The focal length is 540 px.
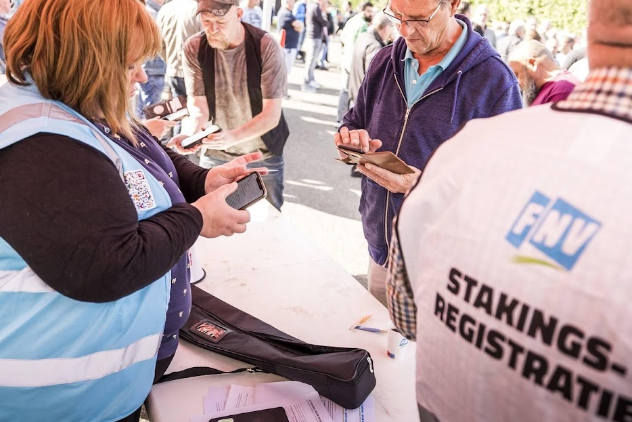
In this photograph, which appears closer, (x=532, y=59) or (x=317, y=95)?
(x=532, y=59)

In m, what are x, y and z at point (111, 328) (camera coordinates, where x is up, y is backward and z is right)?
(-0.25, -1.14, -0.43)

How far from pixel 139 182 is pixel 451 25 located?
1325mm

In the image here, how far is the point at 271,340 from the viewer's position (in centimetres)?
159

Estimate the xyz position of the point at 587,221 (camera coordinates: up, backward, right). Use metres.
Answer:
(-0.01, -0.64, 0.33)

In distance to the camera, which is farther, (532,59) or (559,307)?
(532,59)

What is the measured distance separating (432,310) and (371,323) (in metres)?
0.94

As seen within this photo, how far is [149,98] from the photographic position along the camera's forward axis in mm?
4973

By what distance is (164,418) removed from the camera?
1318 mm

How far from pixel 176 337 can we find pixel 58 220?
601mm

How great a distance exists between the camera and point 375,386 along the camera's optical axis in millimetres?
1448

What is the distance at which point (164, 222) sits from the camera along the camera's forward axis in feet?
3.84

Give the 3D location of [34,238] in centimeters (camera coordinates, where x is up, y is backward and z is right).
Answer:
(-5, -99, -51)

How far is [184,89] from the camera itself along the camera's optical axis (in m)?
4.76

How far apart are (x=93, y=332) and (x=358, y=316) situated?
0.91 meters

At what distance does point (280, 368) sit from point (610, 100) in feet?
3.47

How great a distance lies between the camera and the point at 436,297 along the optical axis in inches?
32.4

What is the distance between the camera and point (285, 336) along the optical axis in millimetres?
1617

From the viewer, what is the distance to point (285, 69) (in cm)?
297

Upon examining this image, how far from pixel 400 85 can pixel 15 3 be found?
499 cm

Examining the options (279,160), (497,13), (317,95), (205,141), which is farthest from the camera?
(497,13)

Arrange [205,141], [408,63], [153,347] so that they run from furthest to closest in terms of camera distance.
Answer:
[205,141]
[408,63]
[153,347]

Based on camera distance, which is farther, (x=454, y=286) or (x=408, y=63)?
(x=408, y=63)
